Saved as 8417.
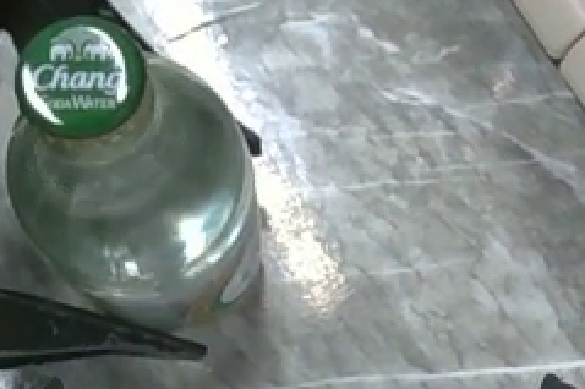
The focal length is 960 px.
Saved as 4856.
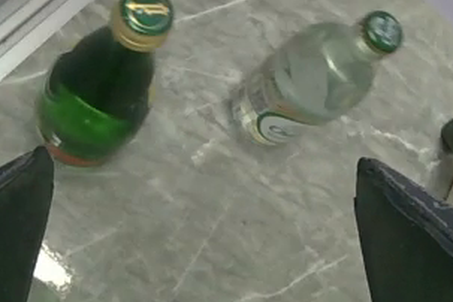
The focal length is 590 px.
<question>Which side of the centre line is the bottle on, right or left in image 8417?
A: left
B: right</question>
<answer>A: left</answer>
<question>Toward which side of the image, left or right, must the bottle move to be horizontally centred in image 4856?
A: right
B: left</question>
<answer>B: left</answer>
